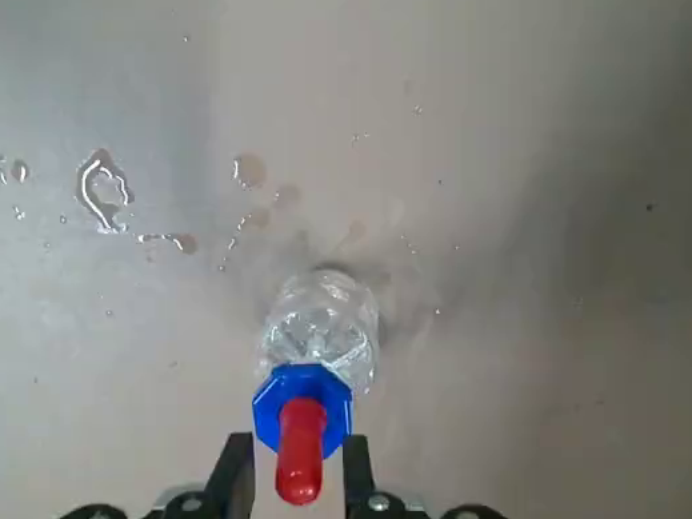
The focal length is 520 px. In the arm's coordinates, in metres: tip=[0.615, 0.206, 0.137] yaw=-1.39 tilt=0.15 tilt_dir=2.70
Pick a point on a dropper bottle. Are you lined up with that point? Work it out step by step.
Dropper bottle: pixel (315, 338)
Where the gripper would land: (300, 459)
Error right in the picture ~ -0.003 m
Error up in the picture ~ 0.013 m
Picture right, in the arm's axes = (cos(yaw), sin(yaw)) = (cos(-1.39), sin(-1.39)) = (0.180, -0.984)
Picture up, in the arm's axes = (-sin(yaw), cos(yaw)) = (0.984, 0.180)
Move = error right * picture right + error up * picture up = -0.003 * (0.180, -0.984) + 0.013 * (0.984, 0.180) = (0.012, 0.005) m
New position = tip + move = (0.615, 0.206) + (0.012, 0.005) = (0.627, 0.211) m
Distance to move = sqrt(0.012**2 + 0.005**2) = 0.013 m
Lined up (within 0.02 m)? 0.013 < 0.02, so yes
